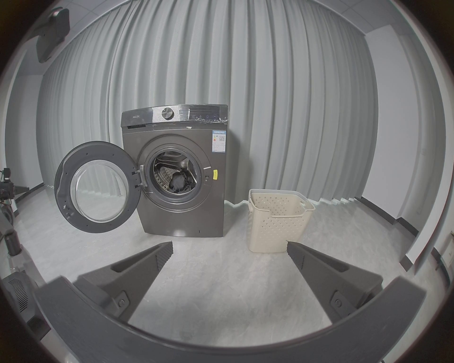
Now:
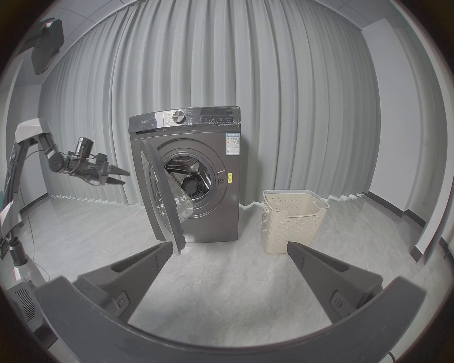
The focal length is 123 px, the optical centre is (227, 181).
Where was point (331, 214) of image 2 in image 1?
[320, 217]
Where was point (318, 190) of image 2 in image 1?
[310, 192]
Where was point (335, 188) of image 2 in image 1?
[327, 191]
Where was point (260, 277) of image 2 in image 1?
[241, 275]
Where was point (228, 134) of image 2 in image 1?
[214, 131]
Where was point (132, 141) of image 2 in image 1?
[124, 135]
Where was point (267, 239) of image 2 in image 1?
[251, 237]
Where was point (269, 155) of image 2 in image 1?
[260, 155]
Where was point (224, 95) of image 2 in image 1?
[218, 93]
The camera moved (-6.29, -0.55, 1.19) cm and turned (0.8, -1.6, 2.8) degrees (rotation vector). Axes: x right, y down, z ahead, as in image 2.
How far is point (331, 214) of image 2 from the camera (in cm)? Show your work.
Same point in image 1: (320, 217)
Lens distortion: too large to triangulate
Depth: about 104.1 cm
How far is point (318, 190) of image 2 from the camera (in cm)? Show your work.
Same point in image 1: (310, 192)
Lens distortion: too large to triangulate
Depth: about 125.7 cm
